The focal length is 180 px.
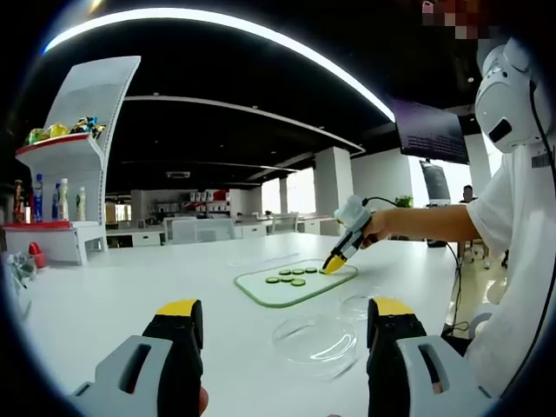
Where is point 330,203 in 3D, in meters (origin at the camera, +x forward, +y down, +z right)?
(4.598, -0.206, 1.198)

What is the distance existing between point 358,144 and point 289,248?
4540 mm

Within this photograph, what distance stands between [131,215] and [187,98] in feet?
16.416

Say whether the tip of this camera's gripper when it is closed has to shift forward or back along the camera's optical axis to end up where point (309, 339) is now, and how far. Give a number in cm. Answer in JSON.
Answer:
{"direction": "forward", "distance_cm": 7.2}

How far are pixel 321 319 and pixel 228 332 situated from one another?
140 millimetres

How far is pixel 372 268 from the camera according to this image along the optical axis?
448mm

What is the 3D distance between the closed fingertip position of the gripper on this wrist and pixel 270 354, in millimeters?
125

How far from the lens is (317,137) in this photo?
4.141 metres

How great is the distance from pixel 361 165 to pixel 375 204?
1.299 m

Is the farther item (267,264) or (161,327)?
(267,264)

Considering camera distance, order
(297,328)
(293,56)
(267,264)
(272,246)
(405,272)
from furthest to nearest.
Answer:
(293,56)
(272,246)
(267,264)
(405,272)
(297,328)

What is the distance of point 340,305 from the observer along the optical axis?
280 millimetres

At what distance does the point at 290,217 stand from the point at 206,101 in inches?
92.25

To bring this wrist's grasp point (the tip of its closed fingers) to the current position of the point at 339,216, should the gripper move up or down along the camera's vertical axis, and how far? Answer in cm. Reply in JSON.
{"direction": "up", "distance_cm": 3.8}

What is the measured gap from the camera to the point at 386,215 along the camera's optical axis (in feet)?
1.285

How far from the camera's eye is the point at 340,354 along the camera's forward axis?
15.6cm

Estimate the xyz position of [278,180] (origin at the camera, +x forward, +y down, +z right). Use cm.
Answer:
(595.7, -102.9, -17.0)

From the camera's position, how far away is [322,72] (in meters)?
2.038

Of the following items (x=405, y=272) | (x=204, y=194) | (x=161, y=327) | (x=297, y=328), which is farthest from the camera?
(x=204, y=194)

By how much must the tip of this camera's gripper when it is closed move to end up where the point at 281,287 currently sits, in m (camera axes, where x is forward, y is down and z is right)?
(0.242, 0.111, -0.003)

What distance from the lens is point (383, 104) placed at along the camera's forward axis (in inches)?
87.46

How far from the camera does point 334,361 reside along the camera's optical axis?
5.75 inches

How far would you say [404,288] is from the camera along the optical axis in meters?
0.291

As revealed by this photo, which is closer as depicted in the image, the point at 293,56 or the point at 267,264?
the point at 267,264

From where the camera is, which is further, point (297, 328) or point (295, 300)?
point (295, 300)

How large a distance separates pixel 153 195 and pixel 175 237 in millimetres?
5937

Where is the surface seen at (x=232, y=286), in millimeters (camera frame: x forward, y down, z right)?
(391, 173, -119)
